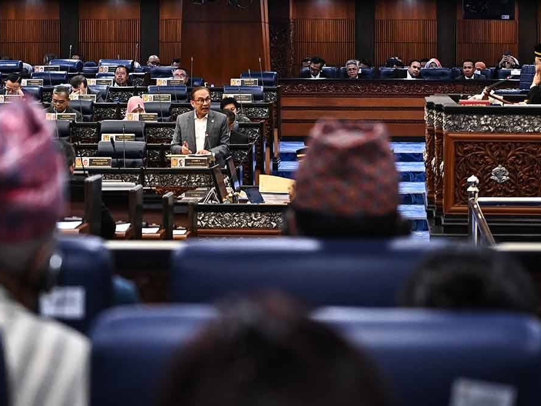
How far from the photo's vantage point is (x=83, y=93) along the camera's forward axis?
46.0 ft

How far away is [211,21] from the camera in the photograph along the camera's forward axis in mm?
17541

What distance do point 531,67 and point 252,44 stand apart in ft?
14.9

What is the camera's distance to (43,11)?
2339 centimetres

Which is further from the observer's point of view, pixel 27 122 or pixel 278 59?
pixel 278 59

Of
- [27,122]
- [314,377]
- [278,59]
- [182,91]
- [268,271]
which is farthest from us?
[278,59]

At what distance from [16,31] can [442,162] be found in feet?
59.0

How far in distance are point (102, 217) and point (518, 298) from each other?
3945mm

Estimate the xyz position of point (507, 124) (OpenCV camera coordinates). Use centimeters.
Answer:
(156, -52, 700)

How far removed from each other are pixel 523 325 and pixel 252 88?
1277cm

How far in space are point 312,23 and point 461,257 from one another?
2155cm

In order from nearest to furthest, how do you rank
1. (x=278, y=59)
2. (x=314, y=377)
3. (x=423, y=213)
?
(x=314, y=377), (x=423, y=213), (x=278, y=59)

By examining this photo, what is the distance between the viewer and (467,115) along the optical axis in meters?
6.98

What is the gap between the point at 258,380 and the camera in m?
0.82

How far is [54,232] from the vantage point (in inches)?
57.5

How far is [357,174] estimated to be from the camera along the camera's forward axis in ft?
6.22

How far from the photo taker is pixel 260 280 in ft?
5.78

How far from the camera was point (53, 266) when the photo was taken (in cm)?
178

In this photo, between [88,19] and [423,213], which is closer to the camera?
[423,213]

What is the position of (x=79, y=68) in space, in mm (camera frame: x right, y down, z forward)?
(-3497, -2470, 19485)

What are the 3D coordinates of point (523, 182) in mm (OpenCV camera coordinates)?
(1672, -138, 7013)

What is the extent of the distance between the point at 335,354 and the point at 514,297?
0.62 meters

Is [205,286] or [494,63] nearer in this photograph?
[205,286]
